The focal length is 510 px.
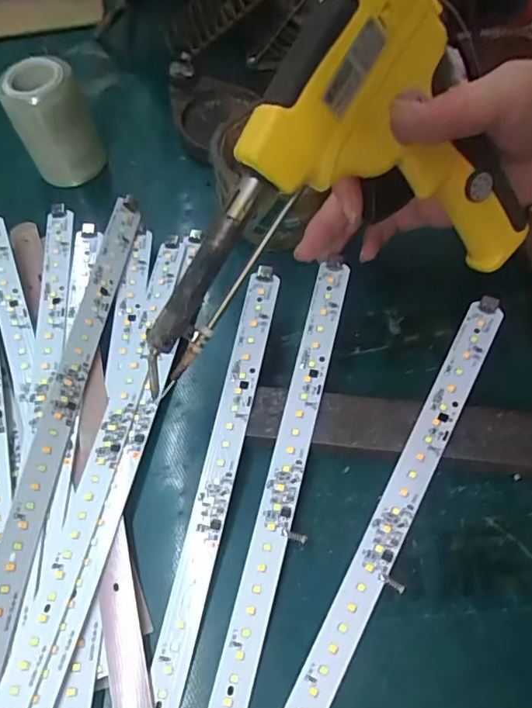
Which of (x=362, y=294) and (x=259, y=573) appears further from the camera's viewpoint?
(x=362, y=294)

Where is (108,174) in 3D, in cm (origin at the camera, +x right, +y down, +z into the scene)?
(-11.5, -12.6, 39.7)

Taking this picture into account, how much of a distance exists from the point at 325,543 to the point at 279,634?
0.049 meters

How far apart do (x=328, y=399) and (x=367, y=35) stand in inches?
6.09

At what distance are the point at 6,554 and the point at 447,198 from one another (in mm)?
273

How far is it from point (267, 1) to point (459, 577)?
37.4 centimetres

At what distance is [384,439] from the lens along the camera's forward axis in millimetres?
257

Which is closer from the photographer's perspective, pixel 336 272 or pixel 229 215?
pixel 229 215

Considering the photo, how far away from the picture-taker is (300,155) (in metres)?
0.221

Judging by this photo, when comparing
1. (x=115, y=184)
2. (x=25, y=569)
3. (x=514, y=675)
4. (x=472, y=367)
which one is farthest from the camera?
(x=115, y=184)

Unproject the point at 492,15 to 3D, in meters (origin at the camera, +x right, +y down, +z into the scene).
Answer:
(0.360, -0.525, 0.899)

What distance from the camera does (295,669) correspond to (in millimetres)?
210

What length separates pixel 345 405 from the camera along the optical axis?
0.883 ft

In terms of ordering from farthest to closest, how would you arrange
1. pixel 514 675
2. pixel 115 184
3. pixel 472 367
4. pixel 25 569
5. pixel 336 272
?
pixel 115 184, pixel 336 272, pixel 472 367, pixel 25 569, pixel 514 675

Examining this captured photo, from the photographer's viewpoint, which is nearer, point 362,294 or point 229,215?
point 229,215

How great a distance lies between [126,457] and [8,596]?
0.085m

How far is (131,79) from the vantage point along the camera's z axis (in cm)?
43.4

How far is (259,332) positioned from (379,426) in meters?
0.084

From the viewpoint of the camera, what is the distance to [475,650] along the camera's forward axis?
21.1 centimetres

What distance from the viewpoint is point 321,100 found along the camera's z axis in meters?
0.215

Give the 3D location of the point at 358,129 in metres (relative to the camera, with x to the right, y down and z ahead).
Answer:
(0.038, -0.089, 0.225)

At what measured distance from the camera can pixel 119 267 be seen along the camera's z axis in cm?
32.6

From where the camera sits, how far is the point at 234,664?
21.2 centimetres
